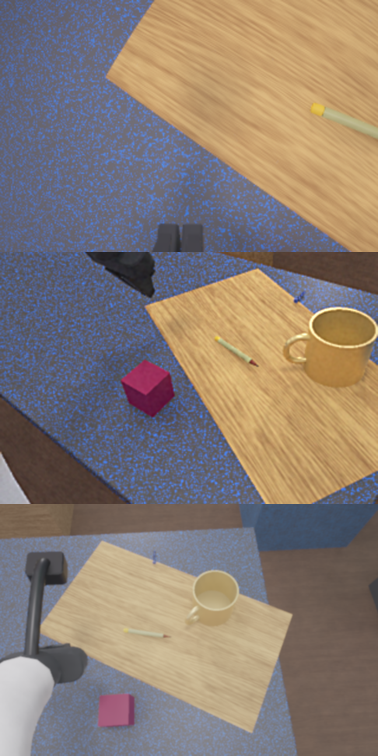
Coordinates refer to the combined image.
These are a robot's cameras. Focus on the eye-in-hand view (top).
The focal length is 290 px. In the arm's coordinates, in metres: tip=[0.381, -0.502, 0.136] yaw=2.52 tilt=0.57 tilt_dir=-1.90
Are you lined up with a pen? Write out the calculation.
Pen: at (358, 126)
Spot straight below the gripper: (220, 181)
Offset right in the image ≈ 0.118 m
Offset up in the image ≈ 0.050 m
Image right, in the arm's axes = (cos(yaw), sin(yaw)) = (cos(2.52), sin(2.52)) = (-0.813, 0.582)
Image up, in the arm's axes = (-sin(yaw), cos(yaw)) = (-0.582, -0.813)
Move = offset right × image right + offset up × image up = 0.118 × (-0.813, 0.582) + 0.050 × (-0.582, -0.813) = (-0.125, 0.028) m
Target = tip + move = (0.381, -0.502) + (-0.125, 0.028) = (0.256, -0.474) m
Distance to move = √((-0.125)² + 0.028²) = 0.128 m
Lined up (within 0.02 m)? 0.128 ≥ 0.02, so no
